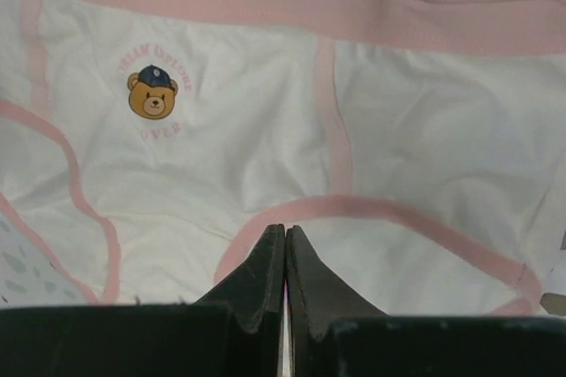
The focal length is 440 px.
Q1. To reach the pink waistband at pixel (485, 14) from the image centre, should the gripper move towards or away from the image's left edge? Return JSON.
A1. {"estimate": "away from"}

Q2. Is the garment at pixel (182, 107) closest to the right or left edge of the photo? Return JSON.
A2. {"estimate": "left"}

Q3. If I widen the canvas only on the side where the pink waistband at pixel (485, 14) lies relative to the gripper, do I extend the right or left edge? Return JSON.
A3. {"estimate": "right"}

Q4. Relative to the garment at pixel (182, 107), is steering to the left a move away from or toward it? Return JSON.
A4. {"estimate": "toward"}

